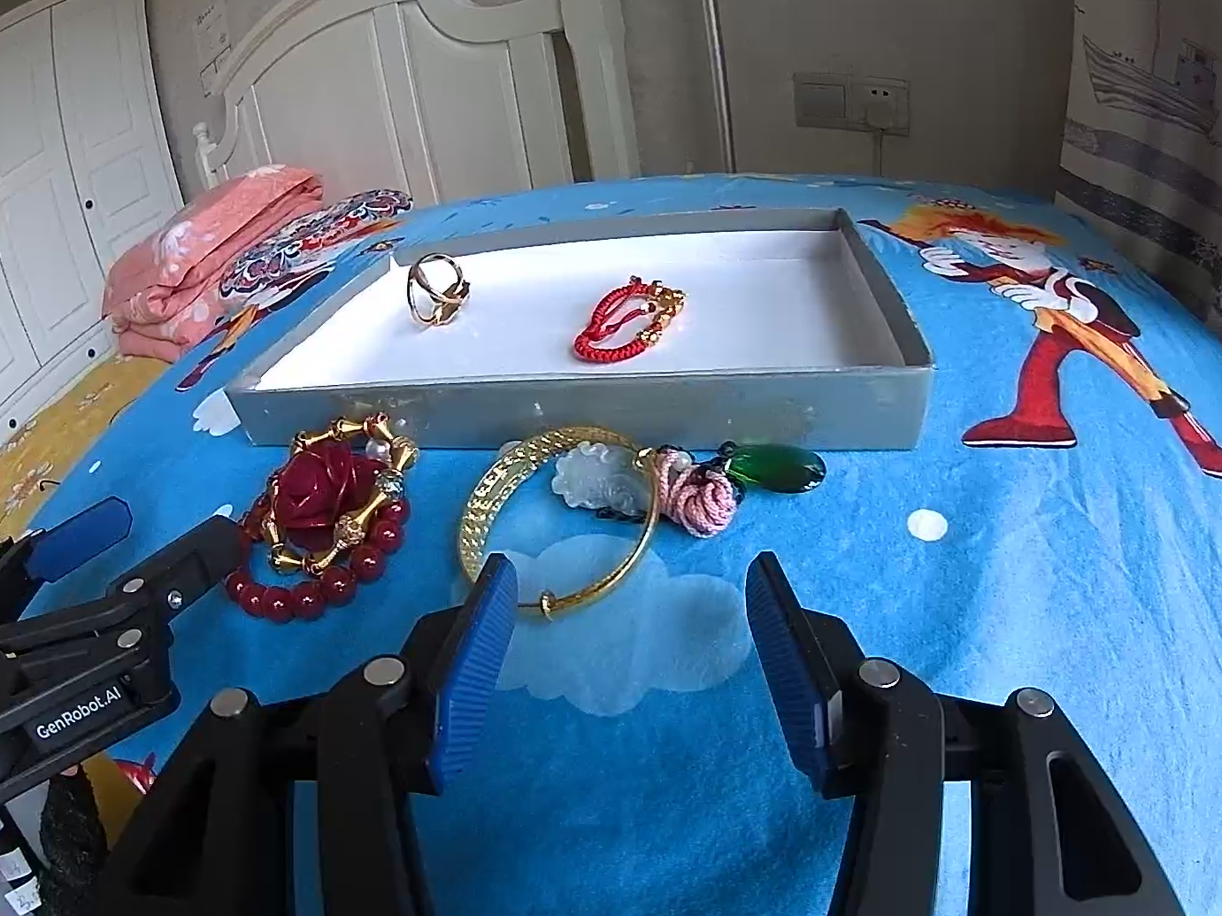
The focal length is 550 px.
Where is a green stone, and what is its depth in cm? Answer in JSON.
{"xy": [772, 466], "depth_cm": 16.3}
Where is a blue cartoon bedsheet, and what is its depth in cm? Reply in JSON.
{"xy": [610, 778], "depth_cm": 10.2}
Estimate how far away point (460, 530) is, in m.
0.158
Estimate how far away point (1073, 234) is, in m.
0.337
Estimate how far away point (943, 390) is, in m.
0.191
